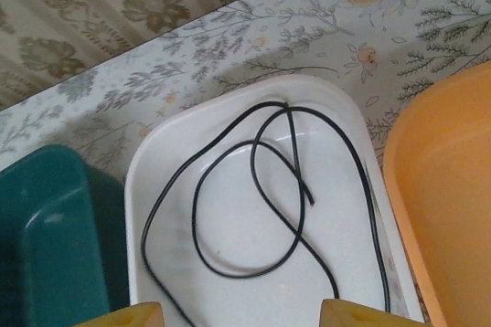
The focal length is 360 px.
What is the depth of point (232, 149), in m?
0.289
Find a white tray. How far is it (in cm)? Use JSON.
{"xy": [235, 229], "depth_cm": 27.7}
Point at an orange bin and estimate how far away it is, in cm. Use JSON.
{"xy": [464, 194], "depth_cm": 21.9}
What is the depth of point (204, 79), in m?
0.328
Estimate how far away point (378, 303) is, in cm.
22.6
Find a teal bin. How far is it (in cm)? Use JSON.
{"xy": [26, 257], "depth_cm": 35.7}
